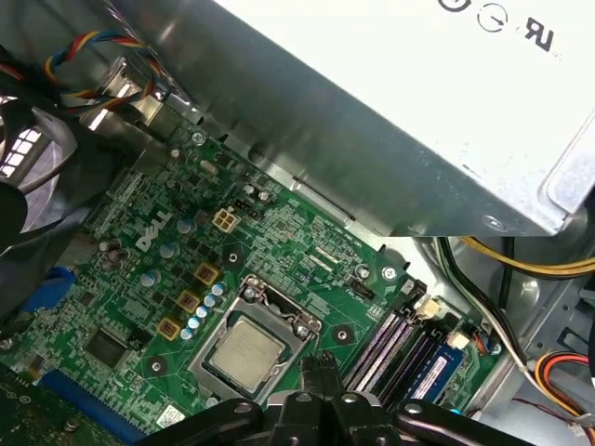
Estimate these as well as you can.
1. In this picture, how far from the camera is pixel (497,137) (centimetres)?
Approx. 6.7 centimetres.
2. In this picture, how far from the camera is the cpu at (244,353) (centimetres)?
Approx. 20.1 centimetres.
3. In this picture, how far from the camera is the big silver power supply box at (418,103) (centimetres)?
Approx. 6.8 centimetres.
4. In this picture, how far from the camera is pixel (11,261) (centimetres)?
Approx. 15.1 centimetres.
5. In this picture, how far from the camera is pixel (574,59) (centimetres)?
Approx. 6.8 centimetres.
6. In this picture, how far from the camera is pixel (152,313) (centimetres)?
Approx. 20.8 centimetres.
